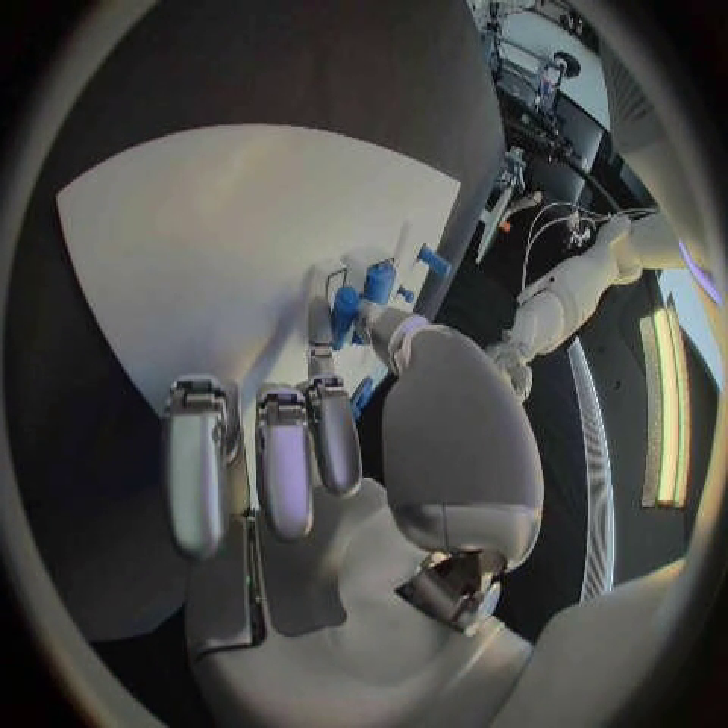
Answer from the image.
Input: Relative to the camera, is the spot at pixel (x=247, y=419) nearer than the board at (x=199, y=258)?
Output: no
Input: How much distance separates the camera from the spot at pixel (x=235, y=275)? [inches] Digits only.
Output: 3.4
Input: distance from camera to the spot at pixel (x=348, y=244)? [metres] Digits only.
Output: 0.143
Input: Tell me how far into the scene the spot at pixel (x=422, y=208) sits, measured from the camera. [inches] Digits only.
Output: 8.0
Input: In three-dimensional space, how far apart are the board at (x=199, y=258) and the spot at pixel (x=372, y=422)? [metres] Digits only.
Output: 0.513
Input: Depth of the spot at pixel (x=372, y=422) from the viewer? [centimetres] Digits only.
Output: 54.2
